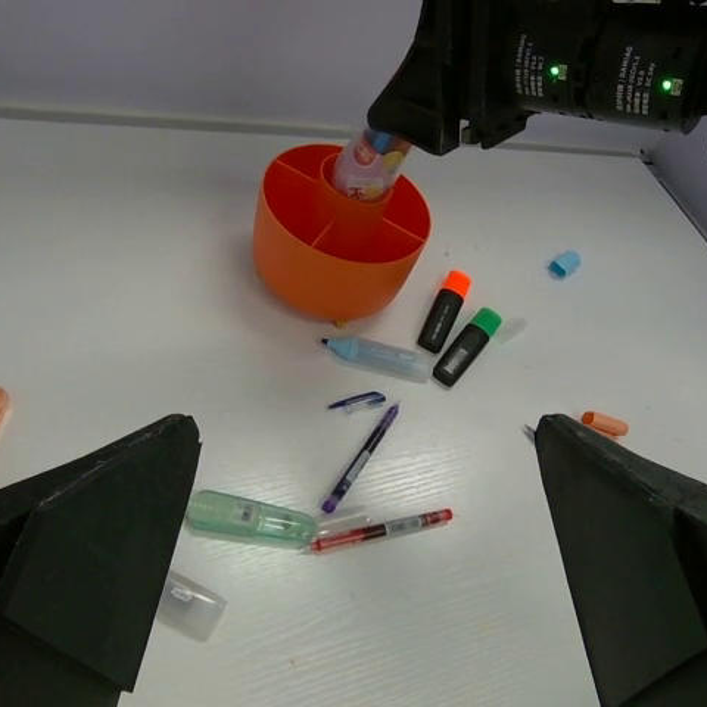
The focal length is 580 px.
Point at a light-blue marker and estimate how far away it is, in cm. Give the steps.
Location: (379, 357)
Endpoints: (323, 343), (429, 370)
Size in pixels = sqrt((429 - 323)^2 + (370 - 343)^2) = 109 px
Real size: about 9.9 cm
Distance = focal length * real size / size in pixels = 580 * 9.9 / 109 = 52.7 cm
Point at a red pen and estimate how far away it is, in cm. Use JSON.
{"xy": [380, 530], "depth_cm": 42.5}
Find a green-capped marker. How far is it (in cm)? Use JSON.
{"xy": [466, 345], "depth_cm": 54.7}
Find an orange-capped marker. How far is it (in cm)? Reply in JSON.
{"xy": [444, 310], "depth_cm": 56.4}
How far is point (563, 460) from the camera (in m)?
0.131
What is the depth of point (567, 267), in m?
0.673
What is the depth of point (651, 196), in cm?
86.4
